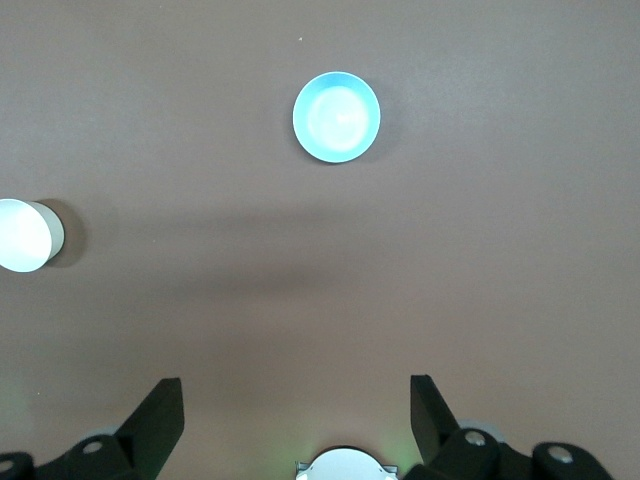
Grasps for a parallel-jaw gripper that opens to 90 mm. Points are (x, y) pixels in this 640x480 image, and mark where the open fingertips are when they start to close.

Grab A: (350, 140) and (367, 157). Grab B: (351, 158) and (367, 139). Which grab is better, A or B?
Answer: A

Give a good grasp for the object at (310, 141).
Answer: [[333, 59], [338, 100]]

